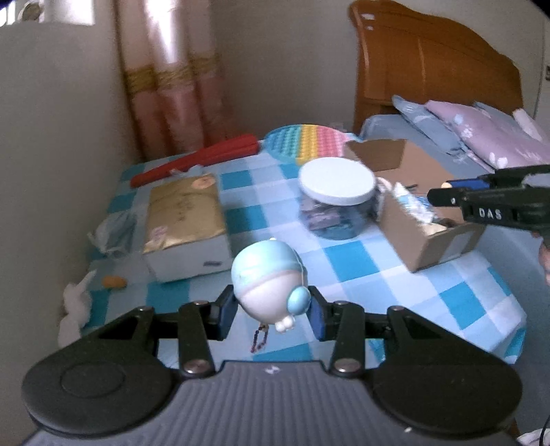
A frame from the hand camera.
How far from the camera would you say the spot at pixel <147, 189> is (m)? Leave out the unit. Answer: 0.428
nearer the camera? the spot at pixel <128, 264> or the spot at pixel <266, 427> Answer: spot at pixel <266, 427>
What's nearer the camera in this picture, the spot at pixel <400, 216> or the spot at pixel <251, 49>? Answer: spot at pixel <400, 216>
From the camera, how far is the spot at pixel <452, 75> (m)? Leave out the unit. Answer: 0.955
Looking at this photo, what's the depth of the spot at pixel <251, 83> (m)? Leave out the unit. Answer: 1.021
